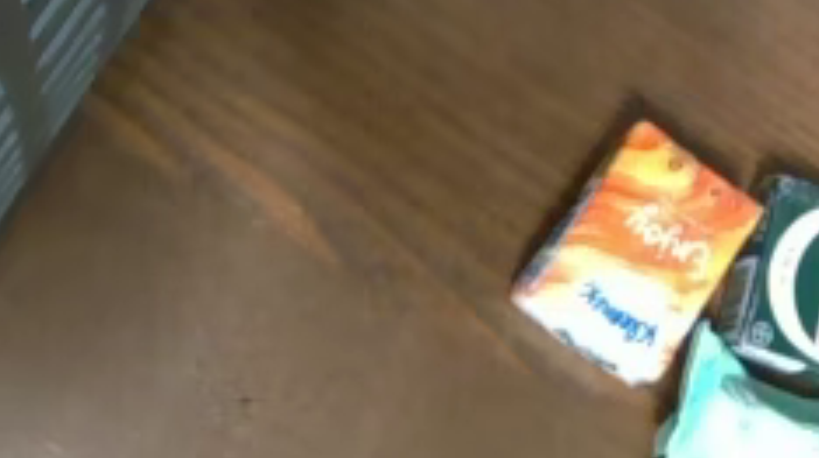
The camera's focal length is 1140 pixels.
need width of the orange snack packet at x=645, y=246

The orange snack packet at x=645, y=246 measures 5.2 centimeters across.

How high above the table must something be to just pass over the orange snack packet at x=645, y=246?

Measured up from the table, the highest point of the orange snack packet at x=645, y=246 is at 3.2 centimeters.

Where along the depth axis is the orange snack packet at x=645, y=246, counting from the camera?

From the viewpoint of this photo, the orange snack packet at x=645, y=246 is 37.0 centimeters away.

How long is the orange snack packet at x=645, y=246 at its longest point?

The true length of the orange snack packet at x=645, y=246, not its pixel size, is 7.4 centimeters.

